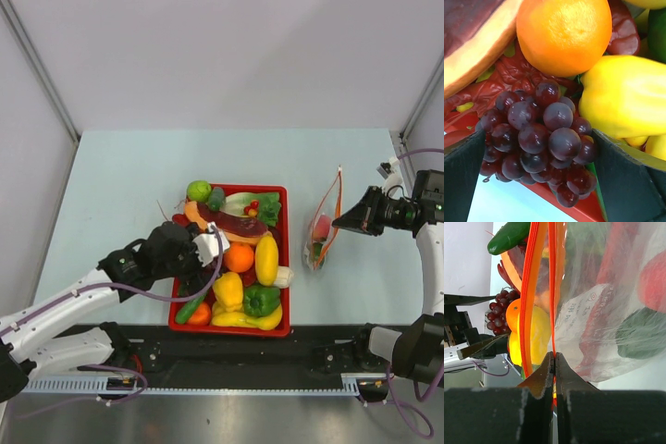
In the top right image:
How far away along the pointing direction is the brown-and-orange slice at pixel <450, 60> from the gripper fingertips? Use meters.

0.063 m

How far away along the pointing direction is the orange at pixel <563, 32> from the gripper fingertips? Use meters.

0.037 m

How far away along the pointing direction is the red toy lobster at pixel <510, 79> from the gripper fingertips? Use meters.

0.066 m

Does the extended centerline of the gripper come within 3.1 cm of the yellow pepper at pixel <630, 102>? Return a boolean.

false

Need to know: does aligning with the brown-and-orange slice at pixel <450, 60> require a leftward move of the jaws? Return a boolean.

true

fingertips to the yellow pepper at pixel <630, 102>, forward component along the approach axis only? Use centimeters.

1.1 cm

